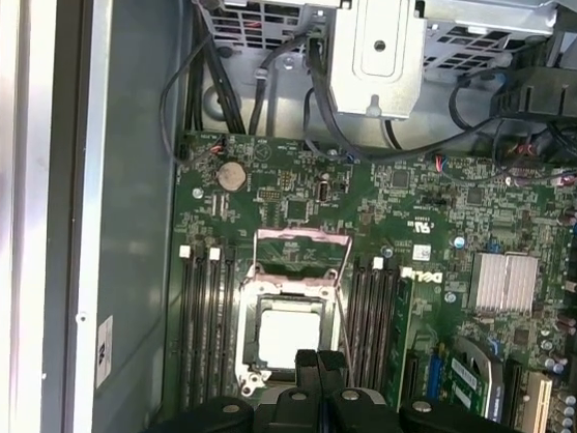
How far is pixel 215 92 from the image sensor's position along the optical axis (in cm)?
30.8

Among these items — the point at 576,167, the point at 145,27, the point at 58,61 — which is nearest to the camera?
the point at 58,61

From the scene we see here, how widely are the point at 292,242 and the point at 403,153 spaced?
0.339 feet

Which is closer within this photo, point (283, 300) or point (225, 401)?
point (225, 401)

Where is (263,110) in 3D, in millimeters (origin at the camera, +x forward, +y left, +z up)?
(312, 19, 81)

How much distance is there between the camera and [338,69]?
0.702 feet

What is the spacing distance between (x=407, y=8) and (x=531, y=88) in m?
0.09

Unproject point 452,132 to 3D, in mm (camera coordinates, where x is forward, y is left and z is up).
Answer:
(316, -128, 66)

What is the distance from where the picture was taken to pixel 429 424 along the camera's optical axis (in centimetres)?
10.2

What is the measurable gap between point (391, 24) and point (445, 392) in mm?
251

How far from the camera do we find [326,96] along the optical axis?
224 mm

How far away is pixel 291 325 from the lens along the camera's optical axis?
0.30 metres

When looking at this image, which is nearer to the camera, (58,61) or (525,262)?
(58,61)

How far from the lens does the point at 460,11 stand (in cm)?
21.7

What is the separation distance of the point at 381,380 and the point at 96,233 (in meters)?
0.25

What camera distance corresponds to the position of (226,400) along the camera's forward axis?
0.11 meters

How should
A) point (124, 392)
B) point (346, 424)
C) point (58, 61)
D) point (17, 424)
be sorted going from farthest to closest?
point (17, 424), point (124, 392), point (58, 61), point (346, 424)

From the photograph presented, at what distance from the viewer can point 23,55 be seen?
0.31m

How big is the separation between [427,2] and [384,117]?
2.53 inches

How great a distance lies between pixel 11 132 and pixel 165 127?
146 millimetres

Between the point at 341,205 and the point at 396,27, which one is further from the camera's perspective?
the point at 341,205

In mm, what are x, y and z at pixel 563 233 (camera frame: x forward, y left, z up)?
(314, -214, -13)

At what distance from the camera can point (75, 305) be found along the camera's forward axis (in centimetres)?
15.2
